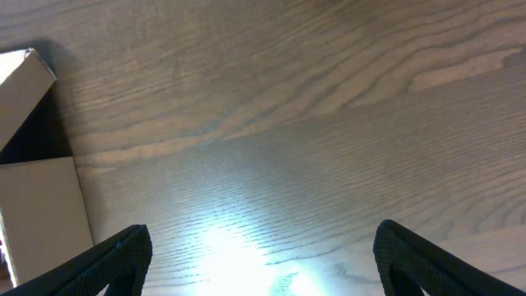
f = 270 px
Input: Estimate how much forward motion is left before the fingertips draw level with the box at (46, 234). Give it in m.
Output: 0.14
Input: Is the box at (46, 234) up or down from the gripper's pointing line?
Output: down
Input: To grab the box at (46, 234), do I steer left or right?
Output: left
